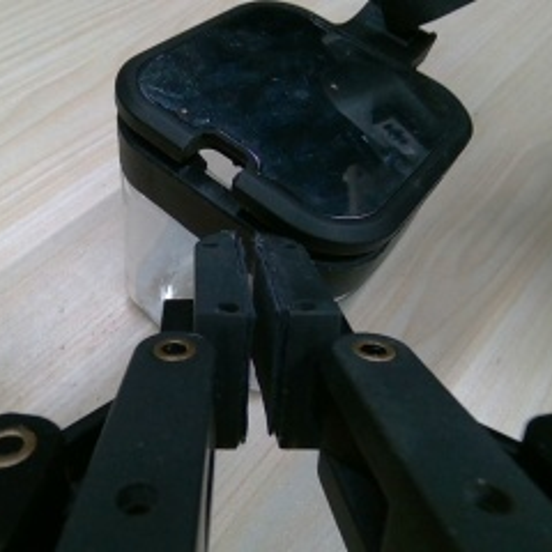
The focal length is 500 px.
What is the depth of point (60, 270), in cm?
19.0
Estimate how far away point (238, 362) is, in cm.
8.0
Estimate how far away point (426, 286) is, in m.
0.21
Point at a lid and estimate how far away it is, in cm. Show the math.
Pixel: (284, 88)
Edges: (197, 28), (428, 188)
Size in the image = sqrt((428 - 197)^2 + (188 - 28)^2) = 281 px
Physical size ≈ 7.2 cm
Depth = focal length * physical size / size in the image = 500 * 7.2 / 281 = 12.8 cm
